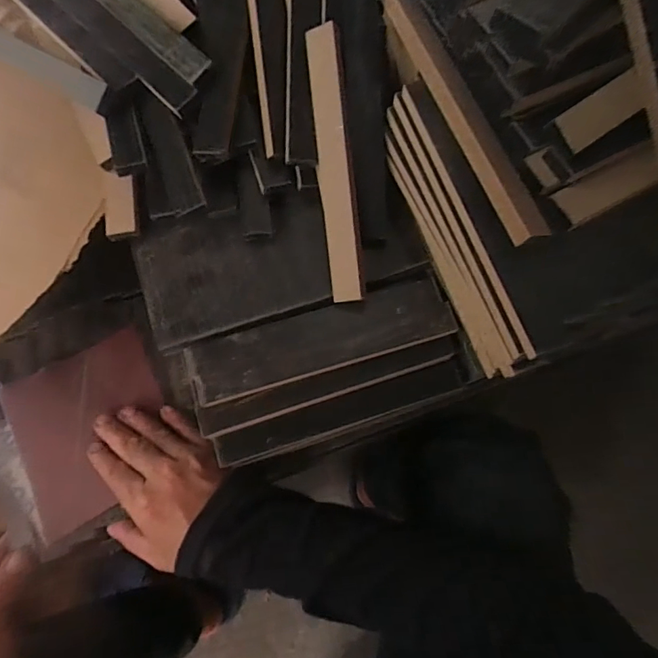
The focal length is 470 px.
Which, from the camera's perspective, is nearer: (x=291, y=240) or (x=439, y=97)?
(x=439, y=97)

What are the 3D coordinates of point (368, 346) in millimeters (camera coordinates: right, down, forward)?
(26, 11, 307)

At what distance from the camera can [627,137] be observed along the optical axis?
23.5cm

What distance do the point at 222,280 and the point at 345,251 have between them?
88 mm

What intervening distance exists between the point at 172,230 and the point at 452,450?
0.936 ft

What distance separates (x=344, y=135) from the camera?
11.66 inches

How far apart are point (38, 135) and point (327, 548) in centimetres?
36.6

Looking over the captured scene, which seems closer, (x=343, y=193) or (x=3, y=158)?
(x=343, y=193)

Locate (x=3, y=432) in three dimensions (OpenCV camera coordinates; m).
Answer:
(-0.250, 0.080, 0.363)

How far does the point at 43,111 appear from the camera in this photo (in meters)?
0.362

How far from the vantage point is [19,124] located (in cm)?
35.7

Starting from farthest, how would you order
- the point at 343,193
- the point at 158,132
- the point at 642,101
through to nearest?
the point at 158,132 → the point at 343,193 → the point at 642,101

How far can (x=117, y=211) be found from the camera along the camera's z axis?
1.077ft

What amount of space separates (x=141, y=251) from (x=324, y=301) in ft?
0.449

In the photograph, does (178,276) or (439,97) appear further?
(178,276)

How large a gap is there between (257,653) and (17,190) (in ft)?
2.554

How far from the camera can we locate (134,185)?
33.1 centimetres

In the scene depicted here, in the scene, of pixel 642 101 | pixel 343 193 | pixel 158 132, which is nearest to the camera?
pixel 642 101

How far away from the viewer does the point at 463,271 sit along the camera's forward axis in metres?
0.269

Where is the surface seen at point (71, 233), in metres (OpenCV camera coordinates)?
(-0.183, -0.068, 0.334)

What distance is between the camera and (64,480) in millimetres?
360

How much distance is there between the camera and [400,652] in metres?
0.389

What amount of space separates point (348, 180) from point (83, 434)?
28.2cm
